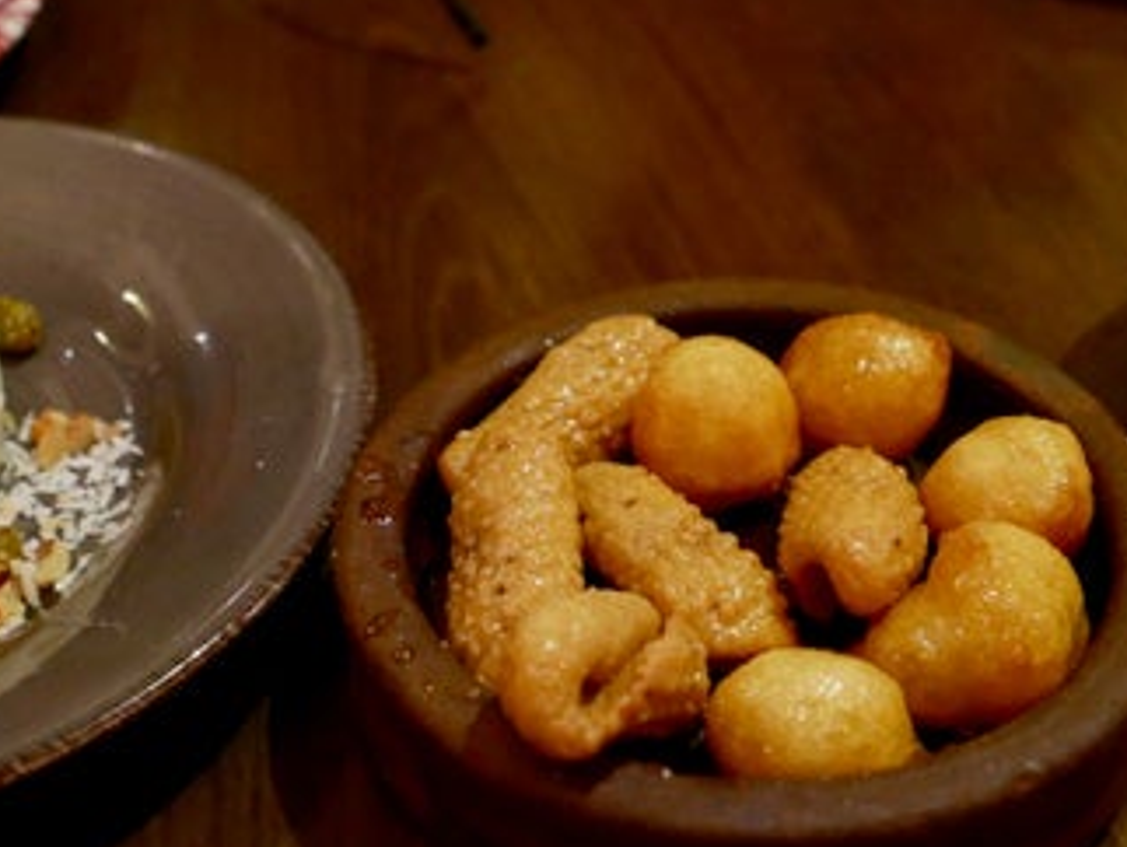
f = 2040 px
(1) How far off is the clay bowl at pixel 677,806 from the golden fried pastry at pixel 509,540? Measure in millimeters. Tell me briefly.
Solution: Best guess: 57 mm.
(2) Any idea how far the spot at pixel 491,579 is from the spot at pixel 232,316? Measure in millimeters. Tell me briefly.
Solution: Best guess: 125 mm.
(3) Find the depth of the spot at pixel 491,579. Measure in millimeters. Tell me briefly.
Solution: Maybe 327 mm.
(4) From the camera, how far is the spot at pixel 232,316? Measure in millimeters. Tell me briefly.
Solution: 425 mm.
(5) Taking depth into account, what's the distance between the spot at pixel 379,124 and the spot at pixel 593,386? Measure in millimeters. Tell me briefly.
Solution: It's about 203 mm.
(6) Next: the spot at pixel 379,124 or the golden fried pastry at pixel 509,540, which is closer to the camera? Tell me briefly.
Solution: the golden fried pastry at pixel 509,540
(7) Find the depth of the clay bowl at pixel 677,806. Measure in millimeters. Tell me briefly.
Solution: Maybe 298 mm.
